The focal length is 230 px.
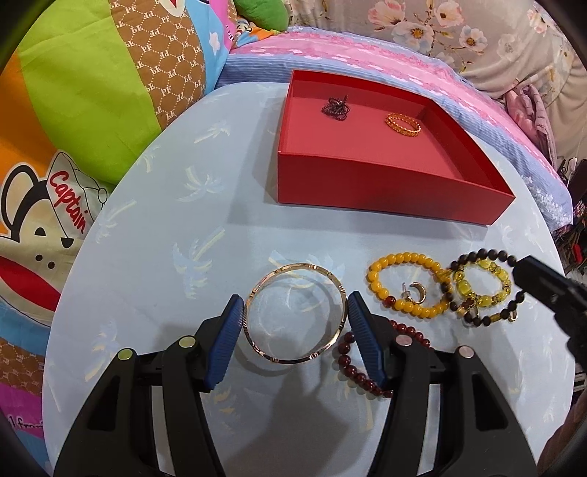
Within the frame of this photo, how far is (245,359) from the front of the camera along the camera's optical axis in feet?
0.38

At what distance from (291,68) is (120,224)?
0.42 m

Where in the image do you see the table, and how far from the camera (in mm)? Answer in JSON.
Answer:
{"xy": [147, 257], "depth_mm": 145}

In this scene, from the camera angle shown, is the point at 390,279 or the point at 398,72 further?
the point at 398,72

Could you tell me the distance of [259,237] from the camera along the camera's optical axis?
163 millimetres

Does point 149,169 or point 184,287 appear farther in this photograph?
point 149,169

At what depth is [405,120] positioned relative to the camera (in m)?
0.30

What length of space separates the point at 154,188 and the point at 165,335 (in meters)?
0.14

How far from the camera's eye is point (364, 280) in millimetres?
149

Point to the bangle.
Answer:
(295, 312)

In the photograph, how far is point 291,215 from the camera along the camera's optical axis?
0.574 ft

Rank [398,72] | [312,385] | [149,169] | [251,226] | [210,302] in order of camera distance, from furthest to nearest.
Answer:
[398,72] > [149,169] > [251,226] > [210,302] > [312,385]

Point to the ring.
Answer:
(403, 125)

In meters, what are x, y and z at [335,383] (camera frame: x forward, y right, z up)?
(0.112, 0.025, -0.086)

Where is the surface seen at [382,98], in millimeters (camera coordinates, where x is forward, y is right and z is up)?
(294, 144, 226)

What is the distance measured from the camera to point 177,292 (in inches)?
5.30

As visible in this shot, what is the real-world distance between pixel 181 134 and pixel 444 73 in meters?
1.07

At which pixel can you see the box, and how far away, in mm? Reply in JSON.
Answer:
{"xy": [385, 191], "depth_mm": 159}

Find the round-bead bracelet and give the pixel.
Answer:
(407, 288)

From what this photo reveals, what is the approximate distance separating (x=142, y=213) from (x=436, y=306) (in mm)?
250

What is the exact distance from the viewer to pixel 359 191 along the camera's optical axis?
0.528ft

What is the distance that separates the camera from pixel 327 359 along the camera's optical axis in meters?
0.12

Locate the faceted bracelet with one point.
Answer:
[482, 284]
